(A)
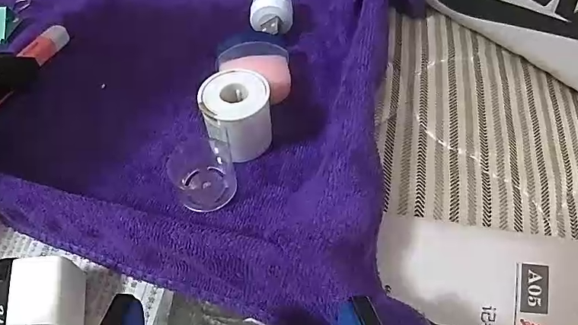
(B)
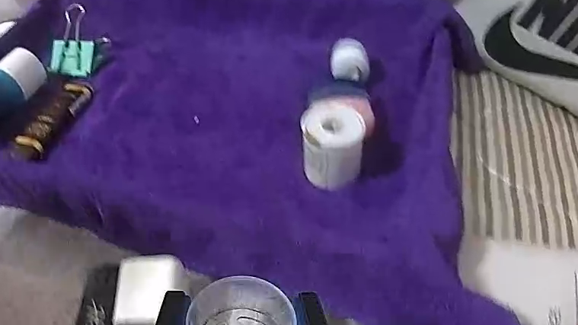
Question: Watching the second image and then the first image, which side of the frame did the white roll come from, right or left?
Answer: right

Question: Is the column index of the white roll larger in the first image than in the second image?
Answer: no

